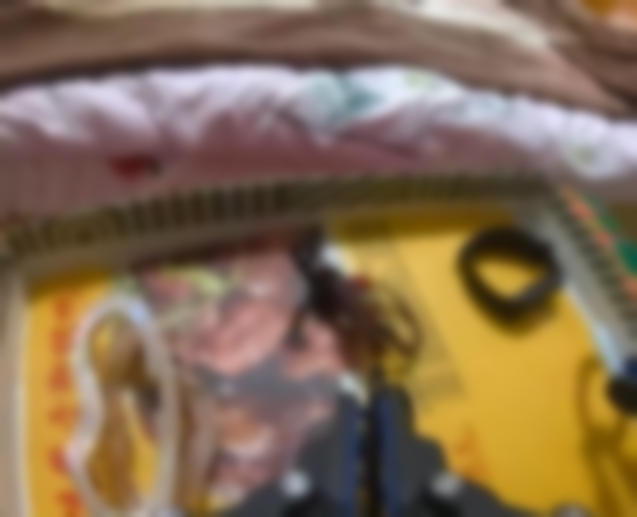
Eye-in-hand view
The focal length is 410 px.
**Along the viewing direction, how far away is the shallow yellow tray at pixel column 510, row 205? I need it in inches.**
Approx. 9.7 inches

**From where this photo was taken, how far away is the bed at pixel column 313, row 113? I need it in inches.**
Approx. 17.0 inches

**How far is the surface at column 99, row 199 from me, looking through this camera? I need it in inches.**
Approx. 18.1 inches

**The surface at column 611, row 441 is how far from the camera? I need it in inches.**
Approx. 6.1 inches

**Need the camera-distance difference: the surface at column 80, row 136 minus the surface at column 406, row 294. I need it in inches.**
Approx. 7.7 inches

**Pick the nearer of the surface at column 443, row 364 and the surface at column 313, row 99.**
The surface at column 443, row 364

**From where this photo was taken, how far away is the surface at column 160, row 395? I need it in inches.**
Approx. 4.5 inches

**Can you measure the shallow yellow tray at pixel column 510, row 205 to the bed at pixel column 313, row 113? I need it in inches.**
Approx. 10.3 inches

